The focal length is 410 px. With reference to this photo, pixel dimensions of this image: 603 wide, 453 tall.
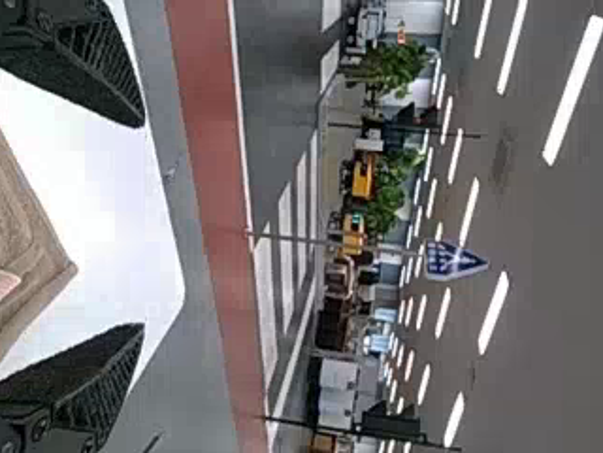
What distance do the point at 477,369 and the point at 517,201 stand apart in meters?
2.412

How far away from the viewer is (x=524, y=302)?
4.297 metres

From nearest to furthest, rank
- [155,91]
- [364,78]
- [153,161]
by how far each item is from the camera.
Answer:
[153,161] → [155,91] → [364,78]

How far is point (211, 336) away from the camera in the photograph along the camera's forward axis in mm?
3208

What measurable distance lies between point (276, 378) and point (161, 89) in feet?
14.759

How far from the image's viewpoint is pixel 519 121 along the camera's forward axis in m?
5.098

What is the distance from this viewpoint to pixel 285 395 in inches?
254.47

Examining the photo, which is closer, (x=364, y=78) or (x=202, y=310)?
(x=202, y=310)

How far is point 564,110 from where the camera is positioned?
11.906ft

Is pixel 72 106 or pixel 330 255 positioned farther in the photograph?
pixel 330 255

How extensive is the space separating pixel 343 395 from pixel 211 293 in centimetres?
657.7

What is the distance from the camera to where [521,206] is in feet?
15.326

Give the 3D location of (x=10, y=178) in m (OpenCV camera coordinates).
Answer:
(-0.249, -0.041, 0.347)

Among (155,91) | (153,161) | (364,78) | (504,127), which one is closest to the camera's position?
(153,161)

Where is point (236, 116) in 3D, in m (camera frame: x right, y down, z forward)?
(-0.514, -0.874, 3.231)

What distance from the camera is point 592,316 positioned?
9.729ft

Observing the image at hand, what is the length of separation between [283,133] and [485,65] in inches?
184.97

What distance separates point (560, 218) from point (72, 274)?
411.2 centimetres

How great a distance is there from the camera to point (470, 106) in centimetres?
808.5

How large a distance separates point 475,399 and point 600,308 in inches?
126.51

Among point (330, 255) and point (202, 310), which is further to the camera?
point (330, 255)

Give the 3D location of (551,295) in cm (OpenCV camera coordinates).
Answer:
(227.9, 62.8, 368.5)

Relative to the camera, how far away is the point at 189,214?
2.591 meters
